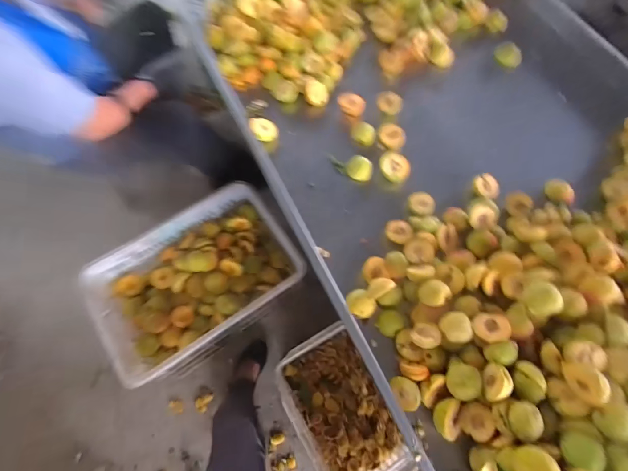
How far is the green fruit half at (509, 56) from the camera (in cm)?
104.6
